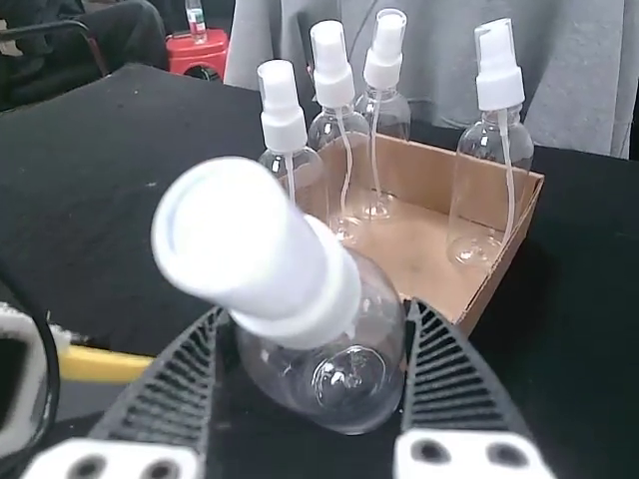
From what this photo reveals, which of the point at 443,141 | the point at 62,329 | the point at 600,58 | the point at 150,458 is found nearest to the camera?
the point at 150,458

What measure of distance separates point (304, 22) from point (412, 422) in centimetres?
65.3

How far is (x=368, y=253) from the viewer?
323 millimetres

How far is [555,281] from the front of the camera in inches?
11.46

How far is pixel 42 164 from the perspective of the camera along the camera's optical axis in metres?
0.458

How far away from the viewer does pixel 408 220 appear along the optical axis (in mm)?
349

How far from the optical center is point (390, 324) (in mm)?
115

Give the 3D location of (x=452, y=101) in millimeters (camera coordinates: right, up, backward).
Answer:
(185, 177, -602)

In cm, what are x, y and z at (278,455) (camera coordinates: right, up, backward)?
(-1.6, -10.2, -21.1)

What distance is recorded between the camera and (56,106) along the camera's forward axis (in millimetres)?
570

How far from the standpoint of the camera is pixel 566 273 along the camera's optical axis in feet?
0.971

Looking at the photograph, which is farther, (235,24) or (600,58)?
(235,24)

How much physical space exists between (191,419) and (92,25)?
4.549 feet

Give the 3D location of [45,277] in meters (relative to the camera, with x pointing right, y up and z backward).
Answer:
(-0.191, -0.031, -0.323)

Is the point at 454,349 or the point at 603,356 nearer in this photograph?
the point at 454,349

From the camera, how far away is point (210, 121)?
1.660 feet

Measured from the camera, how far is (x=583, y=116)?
21.50 inches

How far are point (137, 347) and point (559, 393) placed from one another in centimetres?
23.3

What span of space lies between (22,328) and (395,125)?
259 mm

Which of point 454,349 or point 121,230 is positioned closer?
point 454,349

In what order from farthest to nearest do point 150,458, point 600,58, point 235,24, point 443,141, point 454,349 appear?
1. point 235,24
2. point 600,58
3. point 443,141
4. point 454,349
5. point 150,458

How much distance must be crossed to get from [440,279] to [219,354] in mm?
218

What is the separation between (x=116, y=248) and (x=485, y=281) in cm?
26.2
